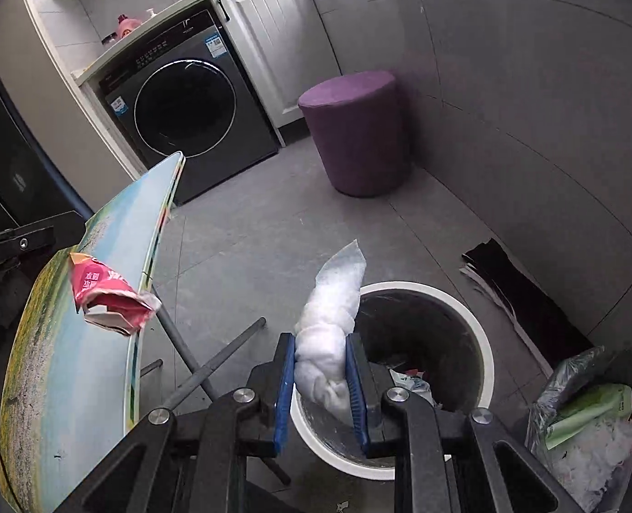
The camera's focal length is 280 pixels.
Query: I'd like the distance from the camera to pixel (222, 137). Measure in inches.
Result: 47
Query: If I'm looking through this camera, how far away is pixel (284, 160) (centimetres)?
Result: 128
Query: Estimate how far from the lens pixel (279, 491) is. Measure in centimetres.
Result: 43
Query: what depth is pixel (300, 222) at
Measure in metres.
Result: 0.94
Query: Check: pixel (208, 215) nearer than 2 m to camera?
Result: yes
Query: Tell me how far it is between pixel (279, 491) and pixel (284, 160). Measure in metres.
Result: 1.27
